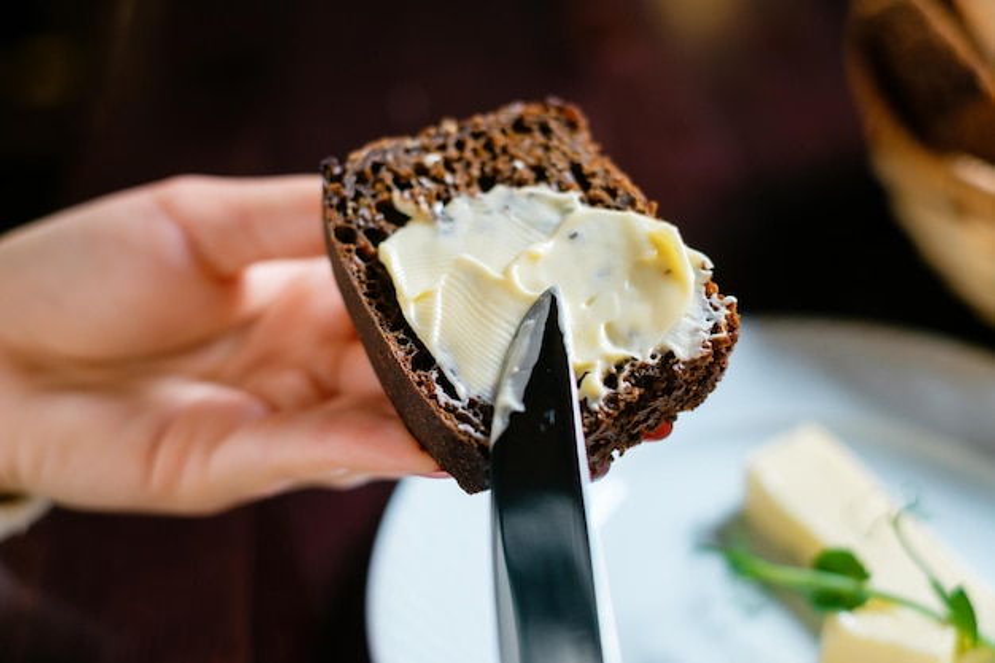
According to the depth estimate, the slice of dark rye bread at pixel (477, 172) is 13 in from the camera.
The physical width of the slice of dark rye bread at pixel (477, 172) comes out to 3 in.
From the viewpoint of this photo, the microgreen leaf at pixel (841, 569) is 14 in away.
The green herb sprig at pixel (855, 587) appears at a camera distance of 14 in.
